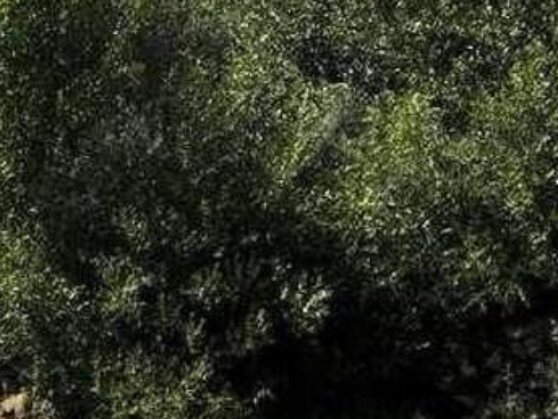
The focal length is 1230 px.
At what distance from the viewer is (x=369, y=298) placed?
14.3 metres

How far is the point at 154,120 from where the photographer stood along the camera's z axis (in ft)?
47.6

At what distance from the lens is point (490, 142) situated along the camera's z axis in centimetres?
1422

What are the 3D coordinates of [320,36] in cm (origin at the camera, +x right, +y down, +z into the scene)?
(60, -259, 1847)

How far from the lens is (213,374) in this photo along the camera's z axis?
13.8 m

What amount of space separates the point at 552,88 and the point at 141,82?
4828mm

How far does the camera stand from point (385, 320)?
567 inches

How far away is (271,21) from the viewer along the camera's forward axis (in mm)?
18481

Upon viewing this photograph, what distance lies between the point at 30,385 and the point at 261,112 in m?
4.41

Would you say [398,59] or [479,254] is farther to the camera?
[398,59]

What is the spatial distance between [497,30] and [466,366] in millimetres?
4630

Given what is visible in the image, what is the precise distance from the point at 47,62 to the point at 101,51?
0.75 m

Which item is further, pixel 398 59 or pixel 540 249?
pixel 398 59

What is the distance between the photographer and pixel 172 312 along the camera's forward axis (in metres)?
13.7

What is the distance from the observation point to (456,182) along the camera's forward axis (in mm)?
13838

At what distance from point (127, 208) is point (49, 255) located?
1083 millimetres

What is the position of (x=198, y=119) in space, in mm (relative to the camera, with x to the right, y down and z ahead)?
(-966, -1072, 14611)

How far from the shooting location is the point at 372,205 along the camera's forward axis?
1377 cm

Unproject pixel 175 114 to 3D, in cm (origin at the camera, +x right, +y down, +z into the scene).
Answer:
(-124, -114, 1469)

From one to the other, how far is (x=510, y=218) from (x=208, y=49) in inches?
176
